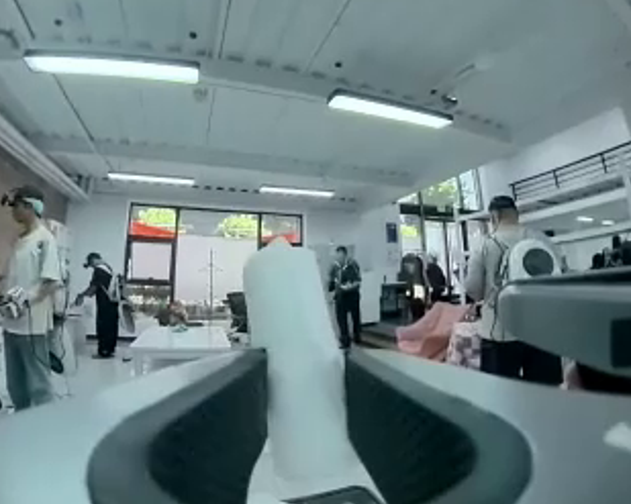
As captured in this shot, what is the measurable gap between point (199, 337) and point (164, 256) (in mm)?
3148

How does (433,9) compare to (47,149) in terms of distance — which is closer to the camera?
(433,9)

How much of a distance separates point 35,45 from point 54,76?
48.8 centimetres

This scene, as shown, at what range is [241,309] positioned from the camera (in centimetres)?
459.8

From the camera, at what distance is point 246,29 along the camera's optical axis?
1.762 meters

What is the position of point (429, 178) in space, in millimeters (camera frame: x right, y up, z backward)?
(1834, 1134, -4664)

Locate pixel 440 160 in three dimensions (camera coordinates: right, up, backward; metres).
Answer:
(1.890, 1.337, -4.325)

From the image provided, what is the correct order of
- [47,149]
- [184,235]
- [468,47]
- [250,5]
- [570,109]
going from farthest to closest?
[184,235], [47,149], [570,109], [468,47], [250,5]

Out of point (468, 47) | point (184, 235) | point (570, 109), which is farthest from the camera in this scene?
point (184, 235)

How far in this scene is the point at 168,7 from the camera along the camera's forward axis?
1.474 m

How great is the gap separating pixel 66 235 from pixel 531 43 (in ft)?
20.320

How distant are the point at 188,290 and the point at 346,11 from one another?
4.531 metres

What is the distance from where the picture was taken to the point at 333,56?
209.1 cm

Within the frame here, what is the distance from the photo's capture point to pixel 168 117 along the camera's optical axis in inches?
113.16

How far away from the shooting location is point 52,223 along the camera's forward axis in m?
3.570

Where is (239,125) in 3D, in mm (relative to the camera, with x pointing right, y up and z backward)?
(-842, 1401, -3161)

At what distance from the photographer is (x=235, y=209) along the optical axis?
16.691 ft

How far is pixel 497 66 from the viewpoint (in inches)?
84.11

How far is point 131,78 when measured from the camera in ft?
7.096

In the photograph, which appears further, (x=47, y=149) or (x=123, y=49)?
(x=47, y=149)

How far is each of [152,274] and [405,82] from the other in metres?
4.545

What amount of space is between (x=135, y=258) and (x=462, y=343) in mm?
4689

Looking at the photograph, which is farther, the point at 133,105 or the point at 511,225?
the point at 133,105
